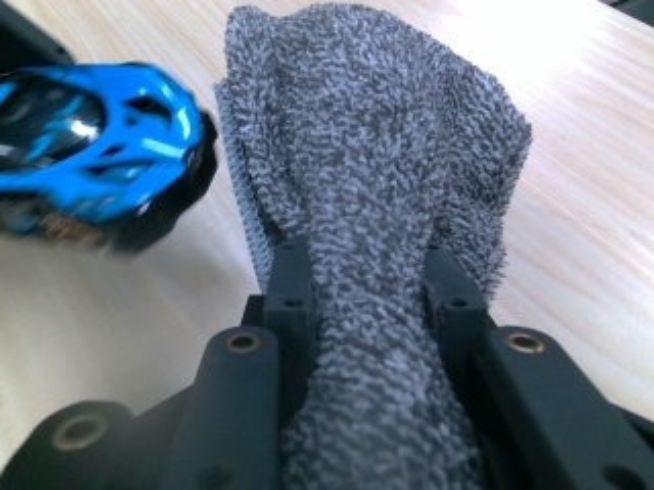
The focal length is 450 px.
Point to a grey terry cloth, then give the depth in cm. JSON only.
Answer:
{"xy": [377, 174], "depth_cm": 9.2}

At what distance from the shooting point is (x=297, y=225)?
0.305 feet

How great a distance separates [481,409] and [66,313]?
18.3cm

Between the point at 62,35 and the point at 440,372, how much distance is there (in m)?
0.338

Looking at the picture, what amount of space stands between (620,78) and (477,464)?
307 mm

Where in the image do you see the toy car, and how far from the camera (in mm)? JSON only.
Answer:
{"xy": [60, 154], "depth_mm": 133}

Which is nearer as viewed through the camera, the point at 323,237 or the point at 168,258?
the point at 323,237

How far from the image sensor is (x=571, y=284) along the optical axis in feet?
0.674

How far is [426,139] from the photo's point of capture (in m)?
0.097

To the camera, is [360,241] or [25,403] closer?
[360,241]

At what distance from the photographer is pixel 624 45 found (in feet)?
0.988

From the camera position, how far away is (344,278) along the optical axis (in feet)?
0.266

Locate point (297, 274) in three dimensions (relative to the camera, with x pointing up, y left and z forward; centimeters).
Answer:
(-0.5, 0.5, 8.1)

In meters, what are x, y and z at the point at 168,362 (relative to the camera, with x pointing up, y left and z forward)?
(-0.048, 0.065, 0.180)

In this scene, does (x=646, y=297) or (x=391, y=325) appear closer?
(x=391, y=325)

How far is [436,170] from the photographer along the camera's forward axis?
0.096 metres

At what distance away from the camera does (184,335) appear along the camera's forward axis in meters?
0.186

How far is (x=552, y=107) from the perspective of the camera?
0.268 metres

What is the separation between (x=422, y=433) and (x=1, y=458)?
17.1cm
